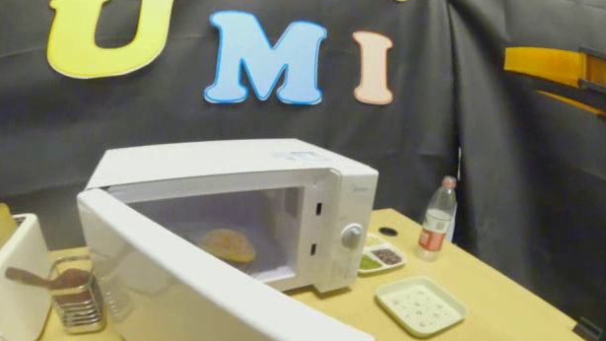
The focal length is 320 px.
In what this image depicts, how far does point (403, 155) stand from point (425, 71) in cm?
40.2

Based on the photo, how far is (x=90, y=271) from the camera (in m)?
0.403

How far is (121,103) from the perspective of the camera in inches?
26.20

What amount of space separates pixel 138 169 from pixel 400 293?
0.571m

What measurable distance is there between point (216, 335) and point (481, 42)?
138.4 centimetres

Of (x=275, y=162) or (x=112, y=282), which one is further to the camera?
(x=275, y=162)

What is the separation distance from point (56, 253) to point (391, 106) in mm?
1195

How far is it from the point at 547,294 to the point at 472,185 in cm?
55.2

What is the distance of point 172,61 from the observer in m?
0.739

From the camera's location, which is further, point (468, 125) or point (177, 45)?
point (468, 125)

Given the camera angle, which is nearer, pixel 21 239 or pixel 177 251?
pixel 177 251

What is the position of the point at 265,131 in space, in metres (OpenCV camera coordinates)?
(-0.110, -0.136, 0.941)

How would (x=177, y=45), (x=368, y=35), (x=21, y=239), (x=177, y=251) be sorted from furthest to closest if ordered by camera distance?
1. (x=368, y=35)
2. (x=177, y=45)
3. (x=21, y=239)
4. (x=177, y=251)

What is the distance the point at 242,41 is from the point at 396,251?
76.8 centimetres

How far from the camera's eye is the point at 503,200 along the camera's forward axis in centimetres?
100.7

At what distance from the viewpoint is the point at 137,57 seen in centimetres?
66.4

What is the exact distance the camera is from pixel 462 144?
1109 millimetres

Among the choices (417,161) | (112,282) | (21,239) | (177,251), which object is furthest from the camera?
(417,161)

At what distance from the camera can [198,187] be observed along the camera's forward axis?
41.2 cm

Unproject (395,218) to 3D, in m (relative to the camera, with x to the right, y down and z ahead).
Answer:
(0.311, 0.171, 1.009)

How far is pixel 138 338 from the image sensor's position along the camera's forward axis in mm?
285

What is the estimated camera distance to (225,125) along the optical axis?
2.853 feet

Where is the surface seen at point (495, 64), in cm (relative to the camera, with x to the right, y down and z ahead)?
(73.2, -51.1, 99.9)
